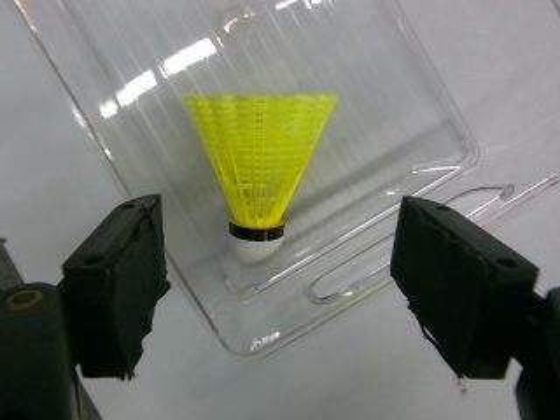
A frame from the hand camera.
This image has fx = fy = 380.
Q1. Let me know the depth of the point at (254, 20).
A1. 19.2 cm.

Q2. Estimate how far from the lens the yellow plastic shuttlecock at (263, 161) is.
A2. 15.8 cm.

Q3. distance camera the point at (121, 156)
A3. 18.7 cm.

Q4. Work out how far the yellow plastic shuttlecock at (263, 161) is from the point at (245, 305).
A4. 8.1 cm.

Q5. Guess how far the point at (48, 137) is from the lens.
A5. 18.2 cm.

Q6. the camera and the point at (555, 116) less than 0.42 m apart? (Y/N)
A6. Y.

